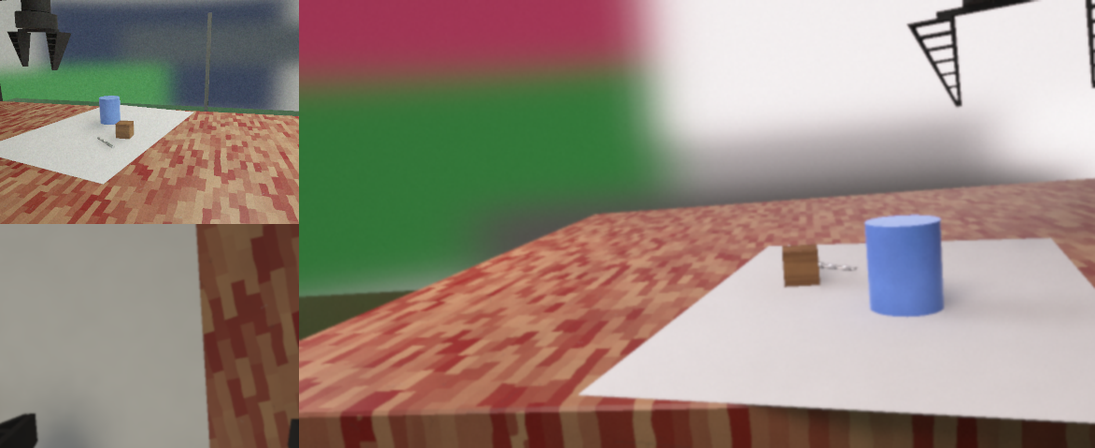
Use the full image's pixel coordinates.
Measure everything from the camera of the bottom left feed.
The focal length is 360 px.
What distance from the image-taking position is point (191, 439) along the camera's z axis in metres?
0.279

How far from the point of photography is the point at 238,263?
25.0cm

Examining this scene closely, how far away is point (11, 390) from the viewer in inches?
10.65

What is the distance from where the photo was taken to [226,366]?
266 millimetres

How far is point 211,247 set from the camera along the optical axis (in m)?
0.247

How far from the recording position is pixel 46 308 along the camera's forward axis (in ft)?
0.843

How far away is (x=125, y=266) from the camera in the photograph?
250 mm

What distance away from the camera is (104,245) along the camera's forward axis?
24.7cm
